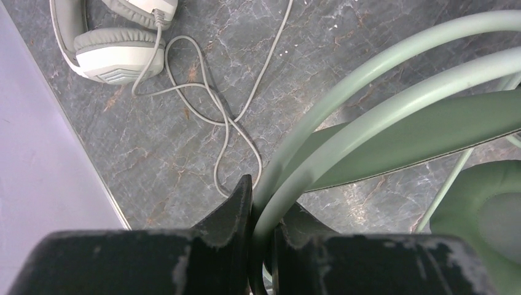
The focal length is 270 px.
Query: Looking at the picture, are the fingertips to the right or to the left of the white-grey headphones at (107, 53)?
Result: Right
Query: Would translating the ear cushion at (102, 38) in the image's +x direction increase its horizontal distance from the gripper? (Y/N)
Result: N
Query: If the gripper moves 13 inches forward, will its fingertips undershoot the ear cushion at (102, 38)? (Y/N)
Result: N
